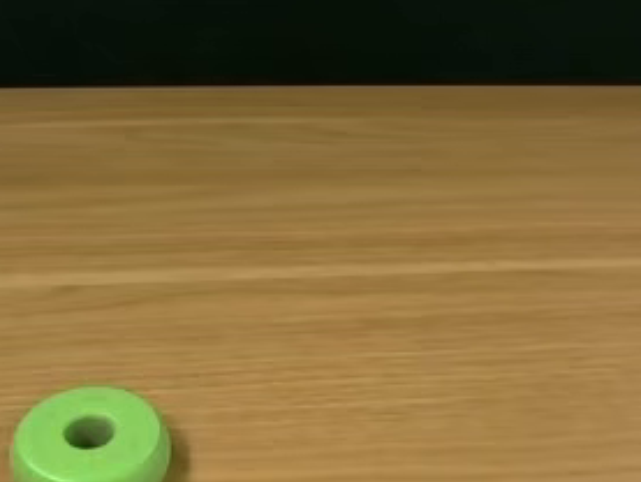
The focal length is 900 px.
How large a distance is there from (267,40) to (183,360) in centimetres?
41.3

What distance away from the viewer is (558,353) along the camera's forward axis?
1.256 feet

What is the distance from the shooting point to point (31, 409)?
1.074 ft

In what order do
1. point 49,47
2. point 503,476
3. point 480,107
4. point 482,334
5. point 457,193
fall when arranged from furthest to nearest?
point 49,47
point 480,107
point 457,193
point 482,334
point 503,476

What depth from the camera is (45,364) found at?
35.1cm

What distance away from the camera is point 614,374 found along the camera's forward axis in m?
0.37

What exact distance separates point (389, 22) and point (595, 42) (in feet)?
0.56

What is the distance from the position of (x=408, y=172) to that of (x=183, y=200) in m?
0.13

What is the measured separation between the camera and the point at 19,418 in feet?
1.06

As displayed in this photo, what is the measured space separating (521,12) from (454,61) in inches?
2.42

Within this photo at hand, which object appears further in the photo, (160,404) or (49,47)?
(49,47)

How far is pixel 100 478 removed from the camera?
0.904 feet

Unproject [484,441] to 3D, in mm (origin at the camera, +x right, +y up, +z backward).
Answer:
(61, -75, -333)

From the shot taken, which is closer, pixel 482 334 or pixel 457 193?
pixel 482 334

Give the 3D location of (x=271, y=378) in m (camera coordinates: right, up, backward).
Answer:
(-0.020, -0.055, -0.355)

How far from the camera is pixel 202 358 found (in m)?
0.36

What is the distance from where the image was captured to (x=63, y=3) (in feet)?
2.25

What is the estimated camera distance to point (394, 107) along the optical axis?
1.962ft

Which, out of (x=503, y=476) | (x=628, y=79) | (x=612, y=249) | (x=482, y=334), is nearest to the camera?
(x=503, y=476)

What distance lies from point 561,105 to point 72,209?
33.5 cm

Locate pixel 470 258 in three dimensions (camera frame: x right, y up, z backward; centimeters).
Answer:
(7.2, -0.9, -44.4)

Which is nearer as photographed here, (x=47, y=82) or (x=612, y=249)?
(x=612, y=249)

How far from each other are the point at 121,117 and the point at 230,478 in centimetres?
31.1
